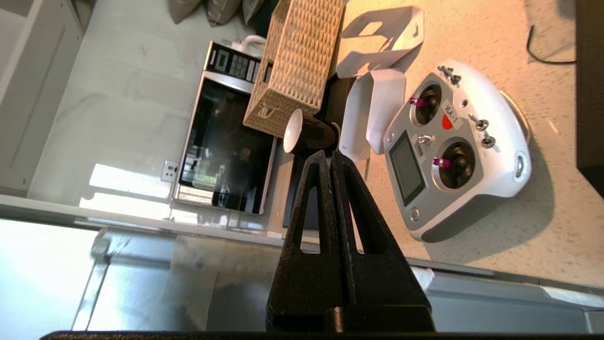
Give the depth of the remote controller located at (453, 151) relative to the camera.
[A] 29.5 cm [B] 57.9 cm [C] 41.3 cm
A
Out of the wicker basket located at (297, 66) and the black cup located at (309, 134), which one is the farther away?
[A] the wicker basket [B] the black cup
A
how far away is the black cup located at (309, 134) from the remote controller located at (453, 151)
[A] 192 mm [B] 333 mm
B
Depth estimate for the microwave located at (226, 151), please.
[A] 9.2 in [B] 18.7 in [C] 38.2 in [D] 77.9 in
C
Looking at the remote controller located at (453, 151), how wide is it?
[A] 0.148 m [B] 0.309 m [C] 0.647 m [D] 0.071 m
A
